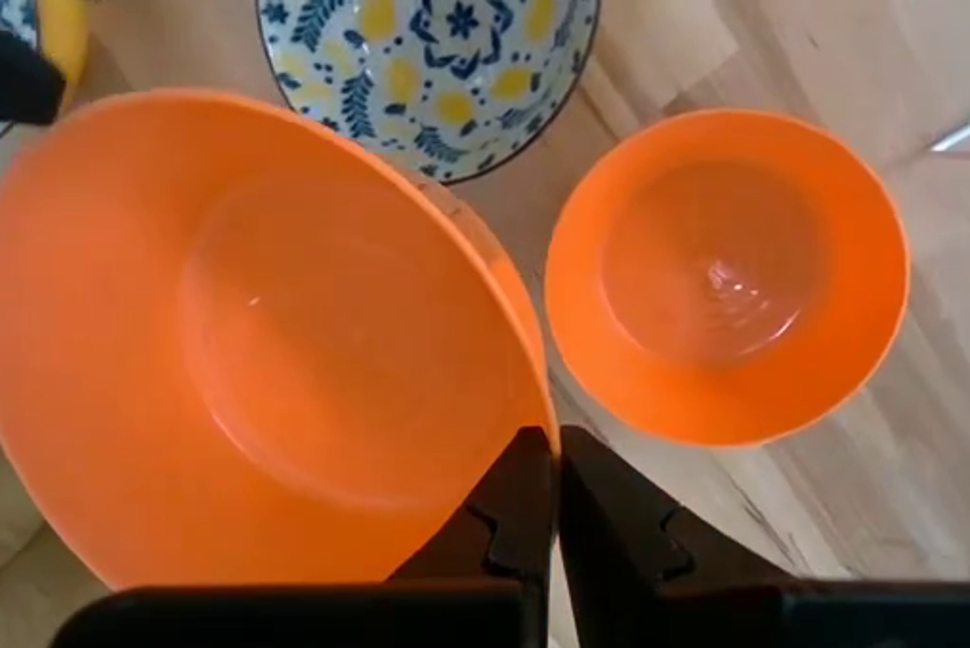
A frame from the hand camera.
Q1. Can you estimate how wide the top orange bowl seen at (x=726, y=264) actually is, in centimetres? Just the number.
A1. 11.9

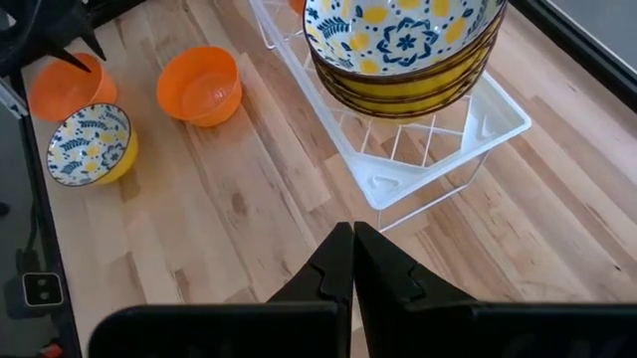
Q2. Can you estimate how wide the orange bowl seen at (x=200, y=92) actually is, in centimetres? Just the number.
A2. 12.1

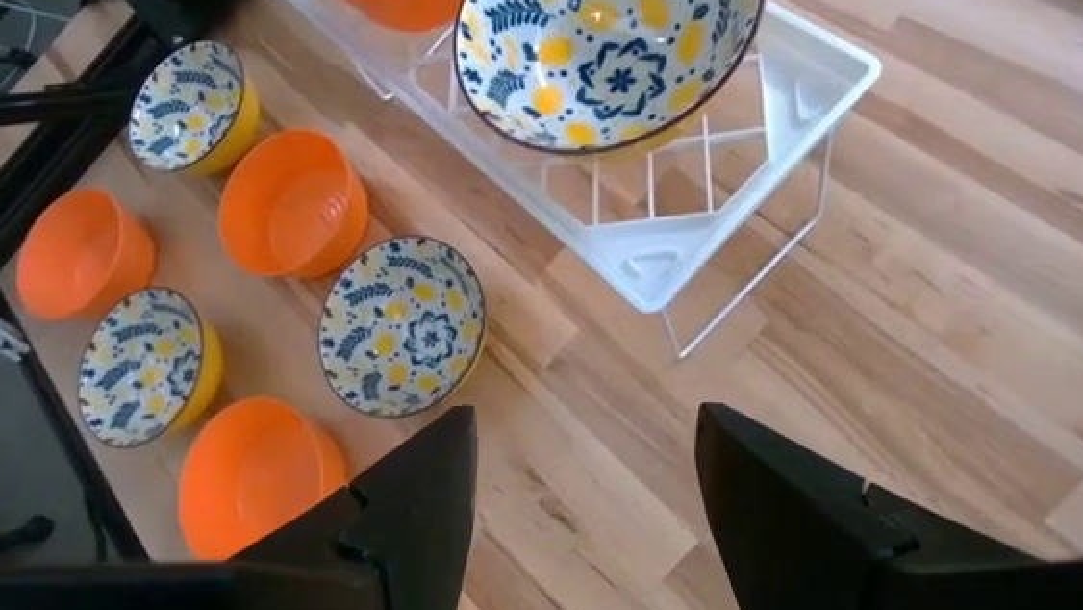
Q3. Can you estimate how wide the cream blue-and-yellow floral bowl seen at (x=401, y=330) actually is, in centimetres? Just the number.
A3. 12.1

